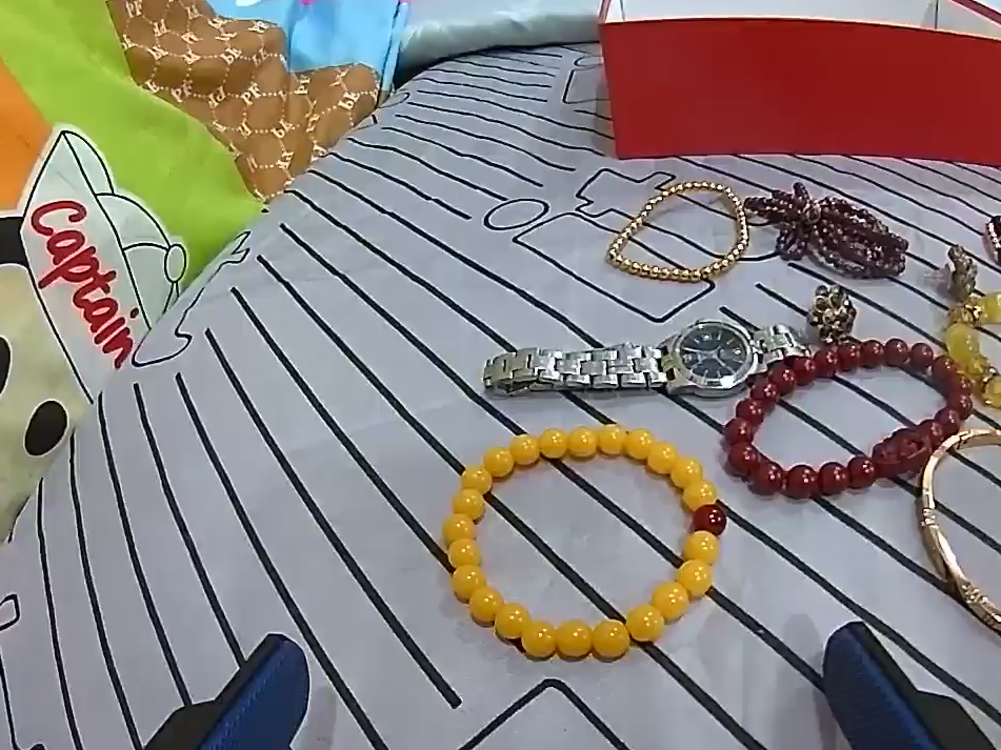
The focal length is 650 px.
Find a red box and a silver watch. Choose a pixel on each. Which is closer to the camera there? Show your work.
Red box: pixel (720, 63), depth ≈ 23.2 cm
Silver watch: pixel (708, 358), depth ≈ 17.5 cm
Depths: 17.5 < 23.2
Answer: silver watch
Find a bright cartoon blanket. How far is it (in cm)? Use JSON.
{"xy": [171, 6], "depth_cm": 31.5}
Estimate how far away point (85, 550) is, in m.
0.167
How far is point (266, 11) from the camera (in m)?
0.397
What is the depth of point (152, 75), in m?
0.306
